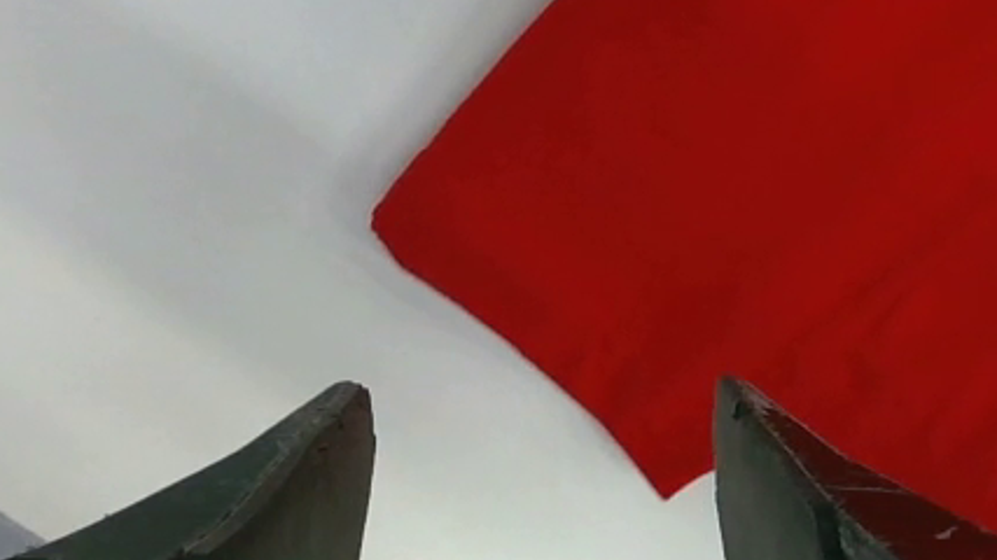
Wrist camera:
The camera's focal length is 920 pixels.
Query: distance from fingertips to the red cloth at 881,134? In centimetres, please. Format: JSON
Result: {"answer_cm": 11.5}
